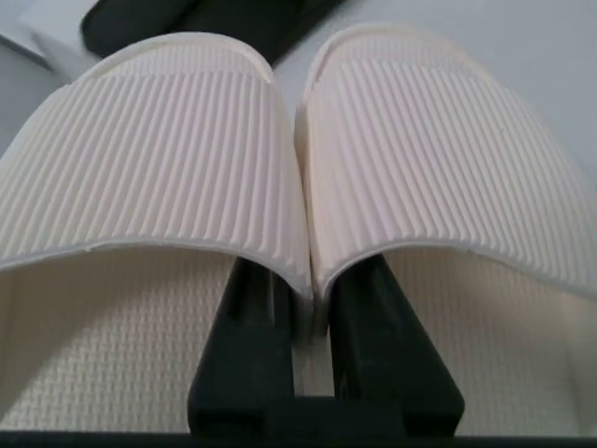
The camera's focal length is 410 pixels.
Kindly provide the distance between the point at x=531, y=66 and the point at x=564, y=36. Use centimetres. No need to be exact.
They're about 4 centimetres apart.
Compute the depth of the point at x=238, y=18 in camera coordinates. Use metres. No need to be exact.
Close to 0.30 metres.
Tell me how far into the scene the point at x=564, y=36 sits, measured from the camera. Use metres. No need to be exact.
Around 0.30 metres.
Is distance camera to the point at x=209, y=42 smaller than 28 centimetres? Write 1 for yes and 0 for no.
1
